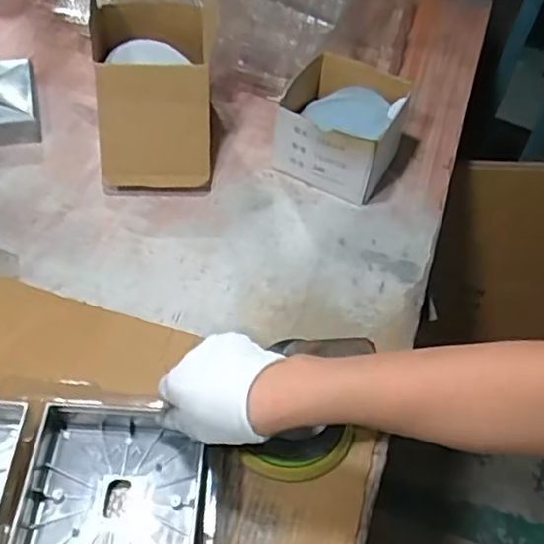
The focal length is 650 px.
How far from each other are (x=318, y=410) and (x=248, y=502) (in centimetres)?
14.8

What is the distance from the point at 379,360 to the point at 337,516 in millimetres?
176

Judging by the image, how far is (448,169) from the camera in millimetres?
882

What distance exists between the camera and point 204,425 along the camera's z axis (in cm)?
48.0

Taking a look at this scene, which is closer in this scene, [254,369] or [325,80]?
[254,369]

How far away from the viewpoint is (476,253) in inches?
48.76

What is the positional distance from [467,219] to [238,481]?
777 millimetres

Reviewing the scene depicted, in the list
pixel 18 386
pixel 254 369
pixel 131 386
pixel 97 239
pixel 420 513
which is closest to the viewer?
pixel 254 369

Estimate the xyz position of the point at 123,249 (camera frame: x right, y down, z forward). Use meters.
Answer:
(-0.167, -0.025, 0.736)

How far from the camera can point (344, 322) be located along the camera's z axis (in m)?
0.691

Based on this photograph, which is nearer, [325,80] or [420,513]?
[325,80]

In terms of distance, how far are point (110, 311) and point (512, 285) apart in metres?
0.910

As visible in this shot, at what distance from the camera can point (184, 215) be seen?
0.781 m

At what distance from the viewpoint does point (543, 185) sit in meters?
1.132

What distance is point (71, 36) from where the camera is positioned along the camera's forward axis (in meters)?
1.010

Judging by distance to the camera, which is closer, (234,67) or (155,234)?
(155,234)

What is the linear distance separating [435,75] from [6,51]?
664mm

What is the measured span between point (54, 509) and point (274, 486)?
179mm

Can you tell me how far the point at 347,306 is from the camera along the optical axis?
707mm

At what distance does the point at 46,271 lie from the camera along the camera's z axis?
0.702 m

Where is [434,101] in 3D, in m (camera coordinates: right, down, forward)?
(0.238, -0.250, 0.960)

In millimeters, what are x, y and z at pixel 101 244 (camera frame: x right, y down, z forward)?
(-192, -30, 737)

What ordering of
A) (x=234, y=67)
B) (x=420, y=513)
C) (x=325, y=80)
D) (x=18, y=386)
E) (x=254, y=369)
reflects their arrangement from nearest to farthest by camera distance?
(x=254, y=369)
(x=18, y=386)
(x=325, y=80)
(x=234, y=67)
(x=420, y=513)
